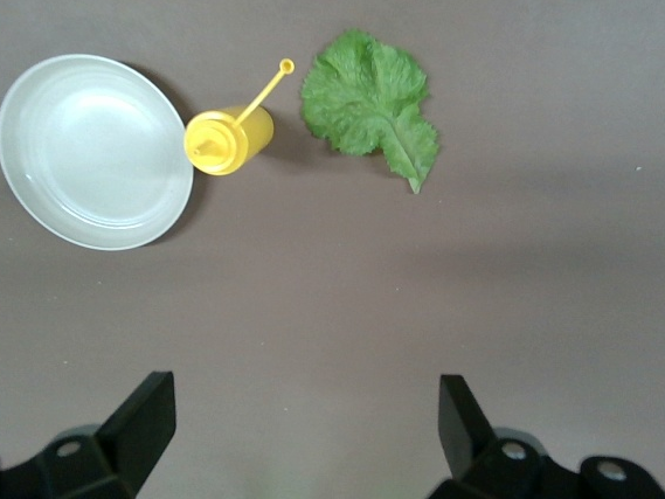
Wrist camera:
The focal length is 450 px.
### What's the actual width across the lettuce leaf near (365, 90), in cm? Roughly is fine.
14

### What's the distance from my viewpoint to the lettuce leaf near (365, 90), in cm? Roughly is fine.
44

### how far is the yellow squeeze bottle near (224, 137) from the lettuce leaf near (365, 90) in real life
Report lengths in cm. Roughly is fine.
17

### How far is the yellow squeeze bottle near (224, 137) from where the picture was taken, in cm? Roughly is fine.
32

